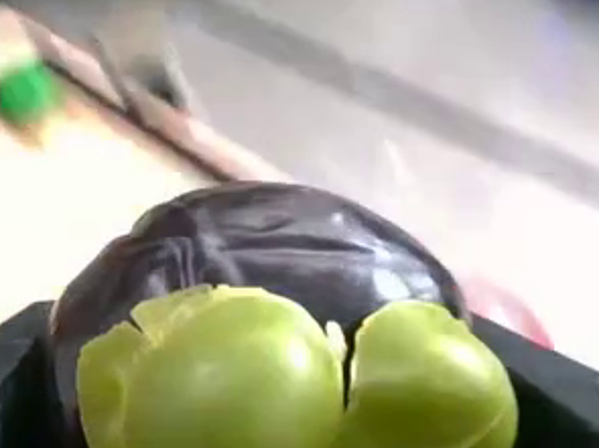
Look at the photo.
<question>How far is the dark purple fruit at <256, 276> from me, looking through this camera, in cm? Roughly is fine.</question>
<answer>8 cm</answer>
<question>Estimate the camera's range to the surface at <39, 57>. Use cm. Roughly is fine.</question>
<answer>74 cm</answer>
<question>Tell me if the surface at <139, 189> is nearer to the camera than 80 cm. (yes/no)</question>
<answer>yes</answer>
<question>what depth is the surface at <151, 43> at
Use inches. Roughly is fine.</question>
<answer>99 in</answer>
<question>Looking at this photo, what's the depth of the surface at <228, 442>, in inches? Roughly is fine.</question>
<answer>3 in</answer>
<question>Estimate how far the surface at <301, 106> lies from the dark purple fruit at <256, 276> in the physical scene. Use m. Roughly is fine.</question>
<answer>2.16 m</answer>
